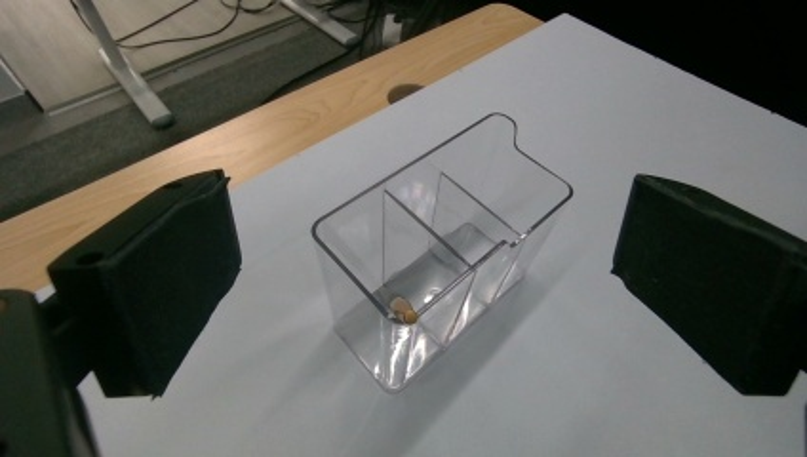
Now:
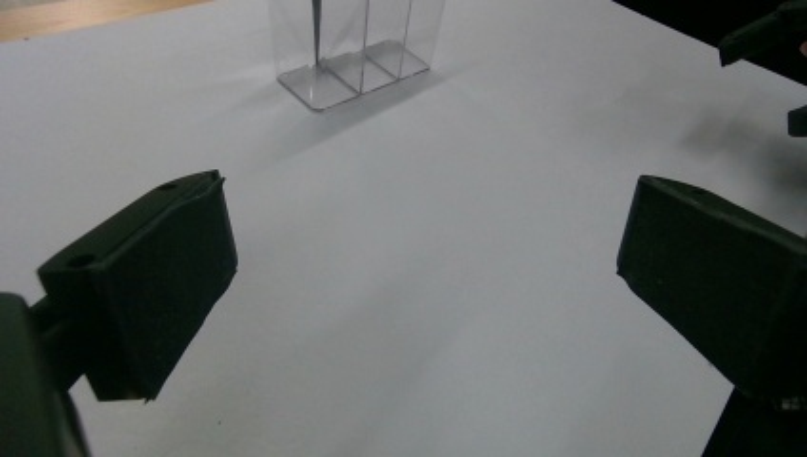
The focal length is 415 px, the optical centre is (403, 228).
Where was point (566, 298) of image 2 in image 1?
out of view
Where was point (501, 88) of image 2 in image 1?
[620, 296]
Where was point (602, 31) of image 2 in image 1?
[729, 157]
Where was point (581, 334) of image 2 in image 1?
out of view
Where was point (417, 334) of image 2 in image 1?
out of view
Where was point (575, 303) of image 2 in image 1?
out of view
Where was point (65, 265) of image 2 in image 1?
on the gripper
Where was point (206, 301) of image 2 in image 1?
on the gripper
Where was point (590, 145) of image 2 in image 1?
[761, 403]
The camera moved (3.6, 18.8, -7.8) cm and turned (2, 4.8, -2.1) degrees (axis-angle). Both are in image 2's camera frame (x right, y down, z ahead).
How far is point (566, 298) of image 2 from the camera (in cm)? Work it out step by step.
Match in image 1: out of view, so can't triangulate
Depth ≈ 23.7 cm
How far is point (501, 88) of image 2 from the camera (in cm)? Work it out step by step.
Match in image 1: (620, 296)
Lens distortion: small
With the camera's turn undone = (620, 296) rotated by (-2, -4.8, 2.1) degrees = (576, 315)
Disparity in y = 315 − 88 = 227 px
Pixels from centre = 315 − 228 = 87 px
Depth = (focal length × move down − pixels from centre × move ahead) ÷ disparity = (415 × 18.8 − 87 × (-7.8)) ÷ 227 = (7802 − (-678.6)) ÷ 227 = 8480.6 ÷ 227 = 37.4 cm
